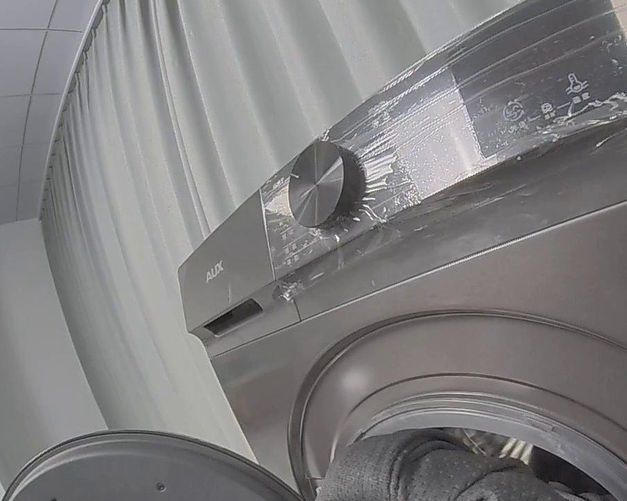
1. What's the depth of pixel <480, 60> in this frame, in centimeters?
18.0
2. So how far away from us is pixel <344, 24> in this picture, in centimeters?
87.4
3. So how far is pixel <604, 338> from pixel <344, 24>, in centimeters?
96.2
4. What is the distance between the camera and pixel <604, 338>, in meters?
0.145
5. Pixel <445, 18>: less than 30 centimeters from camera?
no
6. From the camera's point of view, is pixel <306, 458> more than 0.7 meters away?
no
